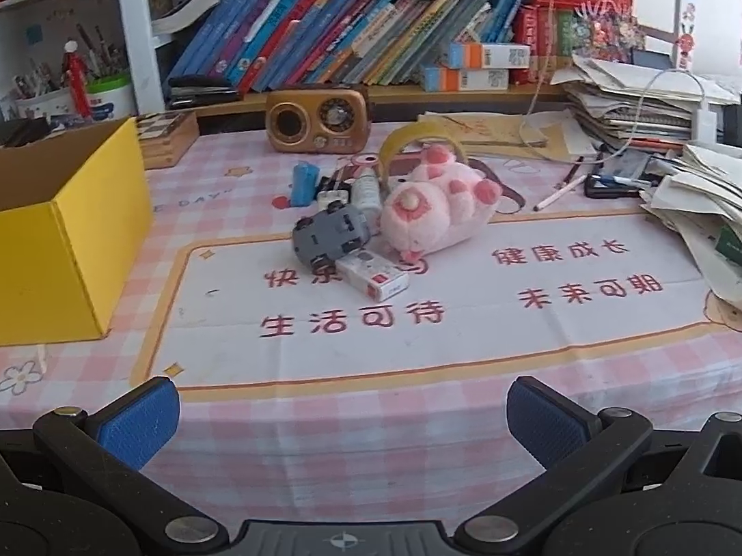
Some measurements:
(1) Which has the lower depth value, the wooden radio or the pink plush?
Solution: pink plush
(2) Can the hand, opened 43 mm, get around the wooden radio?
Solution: no
